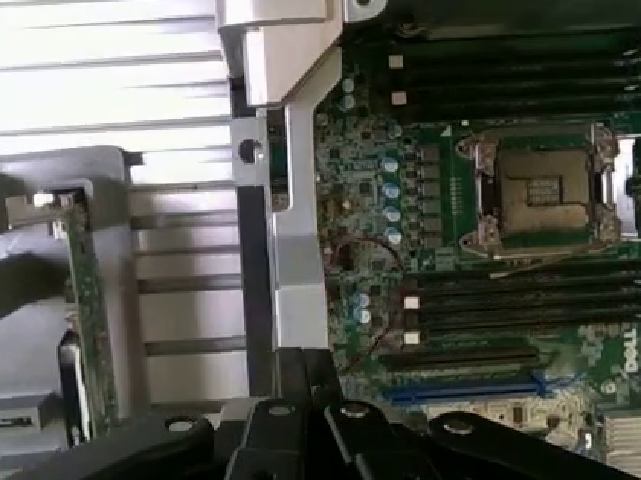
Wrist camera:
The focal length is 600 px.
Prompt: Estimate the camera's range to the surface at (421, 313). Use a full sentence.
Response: In camera coordinates, the surface at (421, 313) has a depth of 14.3 inches.

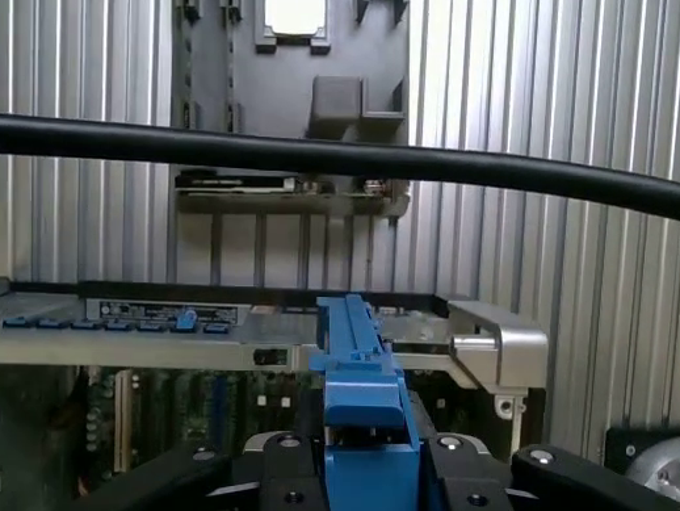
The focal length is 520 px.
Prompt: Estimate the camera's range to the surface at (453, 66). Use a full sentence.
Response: In camera coordinates, the surface at (453, 66) has a depth of 18.8 inches.

